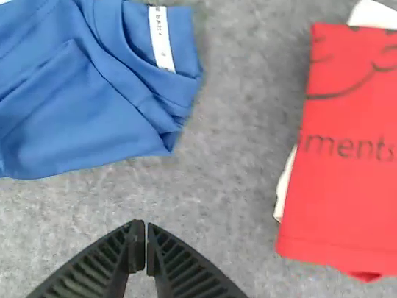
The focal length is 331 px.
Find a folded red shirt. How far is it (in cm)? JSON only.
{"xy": [346, 147], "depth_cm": 22.4}
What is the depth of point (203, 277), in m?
0.102
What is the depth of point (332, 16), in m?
0.238
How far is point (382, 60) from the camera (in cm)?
21.8
